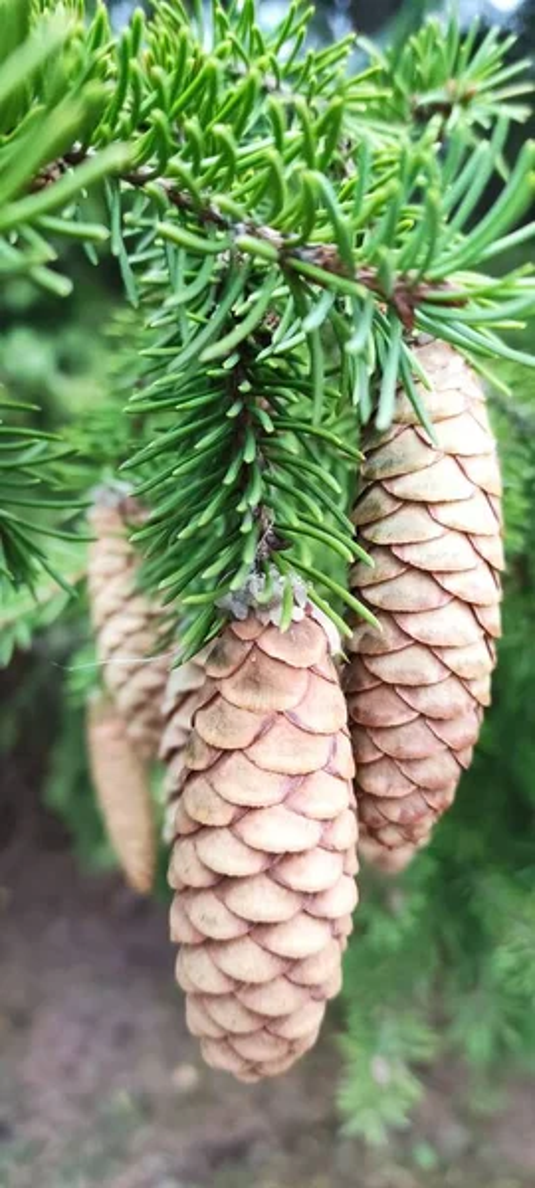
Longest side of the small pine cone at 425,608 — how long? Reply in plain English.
I'd guess 8 cm.

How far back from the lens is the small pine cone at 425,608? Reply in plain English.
Approximately 23 cm.

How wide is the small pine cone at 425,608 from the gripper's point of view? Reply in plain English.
I'd estimate 2 cm.

